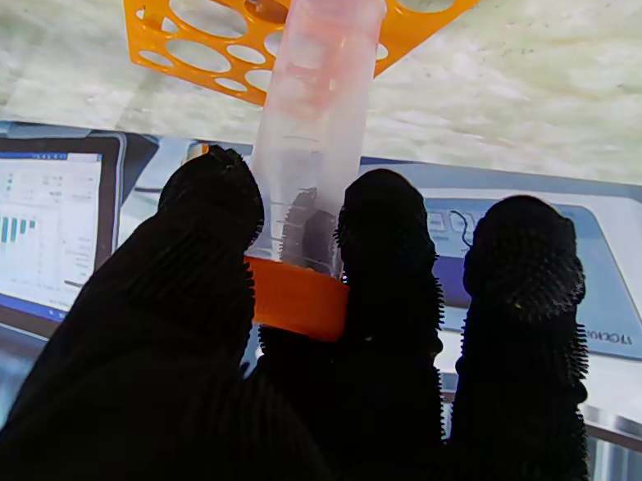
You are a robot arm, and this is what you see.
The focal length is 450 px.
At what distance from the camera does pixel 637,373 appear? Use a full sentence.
In this image, the depth of pixel 637,373 is roughly 51 cm.
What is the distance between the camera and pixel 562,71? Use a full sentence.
Pixel 562,71 is at a depth of 25 cm.
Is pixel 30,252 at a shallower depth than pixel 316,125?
No
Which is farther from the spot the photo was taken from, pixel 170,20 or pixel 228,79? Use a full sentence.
Between pixel 228,79 and pixel 170,20, the one that lies farther from the camera is pixel 228,79.
